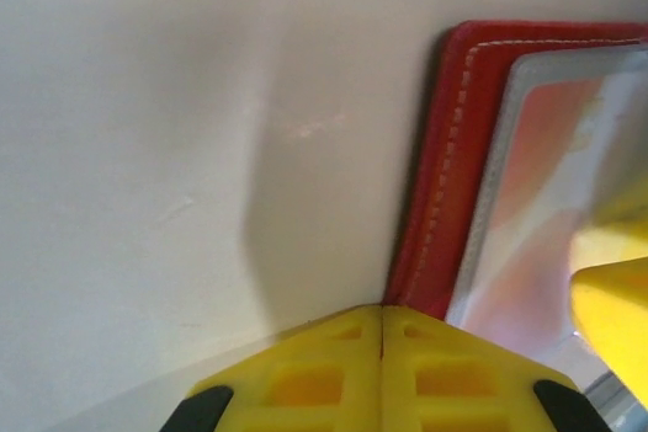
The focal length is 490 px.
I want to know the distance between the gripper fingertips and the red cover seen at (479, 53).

5.6 cm

